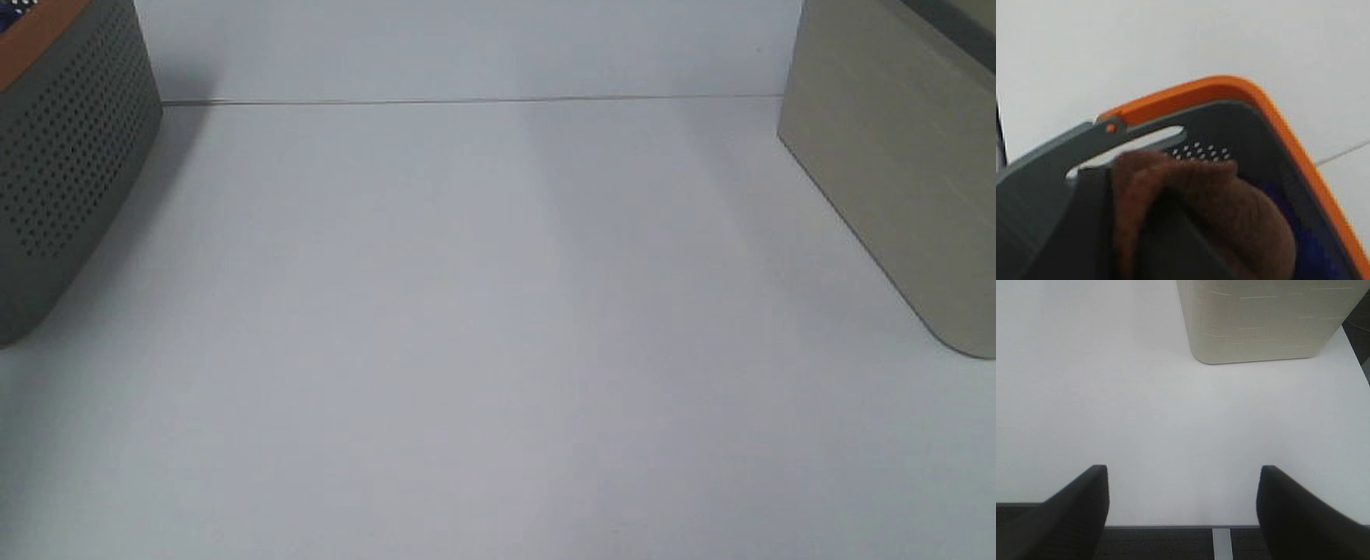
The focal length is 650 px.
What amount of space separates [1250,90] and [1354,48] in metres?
0.223

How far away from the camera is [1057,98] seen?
0.818 meters

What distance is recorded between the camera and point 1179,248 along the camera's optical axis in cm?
9.0

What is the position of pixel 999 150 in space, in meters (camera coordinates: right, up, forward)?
(-0.250, -0.016, 0.879)

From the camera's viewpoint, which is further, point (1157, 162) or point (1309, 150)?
point (1309, 150)

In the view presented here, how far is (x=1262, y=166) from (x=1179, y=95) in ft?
0.346

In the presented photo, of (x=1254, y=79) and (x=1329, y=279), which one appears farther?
(x=1254, y=79)

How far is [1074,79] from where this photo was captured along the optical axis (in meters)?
0.825

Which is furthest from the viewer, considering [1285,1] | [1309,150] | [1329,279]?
[1285,1]

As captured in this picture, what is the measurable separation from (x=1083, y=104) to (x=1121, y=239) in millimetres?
714

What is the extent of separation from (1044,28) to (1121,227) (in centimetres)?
82.6

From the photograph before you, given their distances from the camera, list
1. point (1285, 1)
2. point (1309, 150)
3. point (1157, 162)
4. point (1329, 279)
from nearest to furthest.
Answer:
1. point (1157, 162)
2. point (1329, 279)
3. point (1309, 150)
4. point (1285, 1)

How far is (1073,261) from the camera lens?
0.087 meters

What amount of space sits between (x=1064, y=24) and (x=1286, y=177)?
1.414 ft

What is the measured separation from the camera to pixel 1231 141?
0.644 metres

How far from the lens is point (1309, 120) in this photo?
2.338 ft

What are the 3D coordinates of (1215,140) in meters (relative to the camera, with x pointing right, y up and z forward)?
(0.031, 0.000, 0.649)

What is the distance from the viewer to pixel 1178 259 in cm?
8.8

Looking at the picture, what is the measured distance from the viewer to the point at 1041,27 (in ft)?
2.922

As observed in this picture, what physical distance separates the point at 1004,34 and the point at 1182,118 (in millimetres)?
403

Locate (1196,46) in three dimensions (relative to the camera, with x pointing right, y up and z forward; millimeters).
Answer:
(18, 114, 800)

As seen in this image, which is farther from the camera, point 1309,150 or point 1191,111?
point 1309,150

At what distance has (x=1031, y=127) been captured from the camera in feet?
2.650
